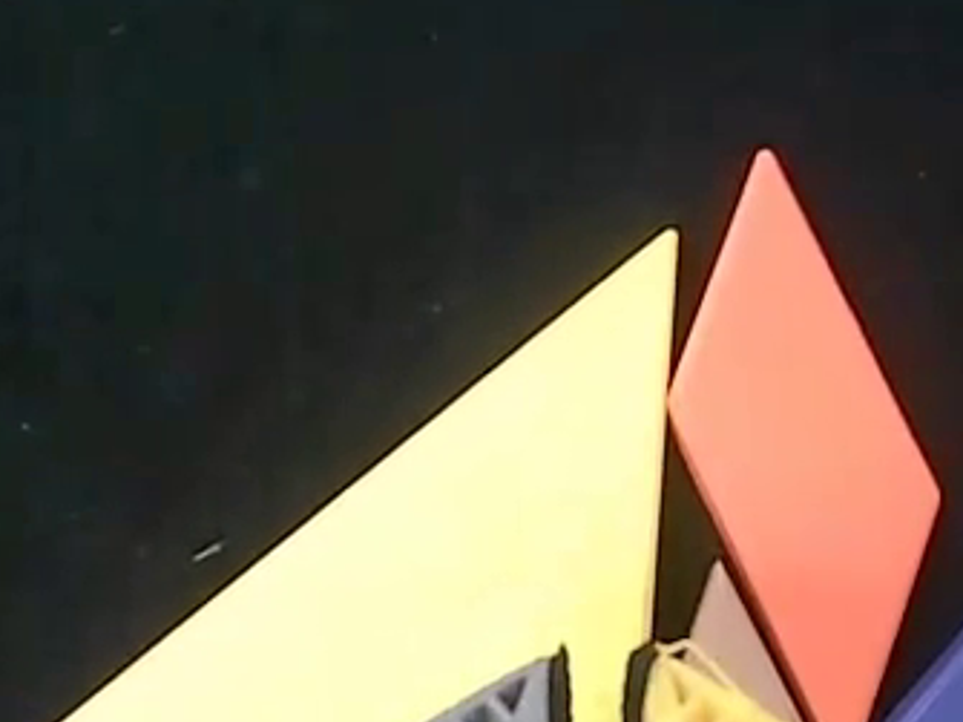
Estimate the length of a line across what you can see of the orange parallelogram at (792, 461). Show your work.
Physical span ≈ 2.7 cm
Edge pixels: (706, 503), (900, 409)
Span in pixels = sqrt((900 - 706)^2 + (503 - 409)^2) = 216 px
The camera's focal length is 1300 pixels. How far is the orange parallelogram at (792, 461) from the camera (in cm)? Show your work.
Distance = focal length * physical span / span in pixels = 1300 * 2.7 / 216 = 16.3 cm
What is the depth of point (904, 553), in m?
0.16
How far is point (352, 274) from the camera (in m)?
0.16
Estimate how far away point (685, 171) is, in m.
0.17
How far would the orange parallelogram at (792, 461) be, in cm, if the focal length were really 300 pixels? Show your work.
Distance = focal length * physical span / span in pixels = 300 * 2.7 / 216 = 3.8 cm
